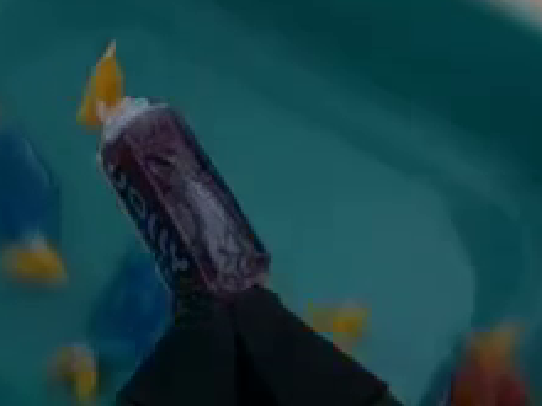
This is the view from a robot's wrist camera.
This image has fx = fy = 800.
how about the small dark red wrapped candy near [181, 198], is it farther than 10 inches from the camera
No.
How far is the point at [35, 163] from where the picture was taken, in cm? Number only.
19.8
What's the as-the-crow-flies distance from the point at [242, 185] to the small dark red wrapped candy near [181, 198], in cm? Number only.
10.4
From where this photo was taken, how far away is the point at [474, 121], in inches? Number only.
8.5
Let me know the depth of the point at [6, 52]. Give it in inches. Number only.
8.3
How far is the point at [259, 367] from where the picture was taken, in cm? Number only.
8.2
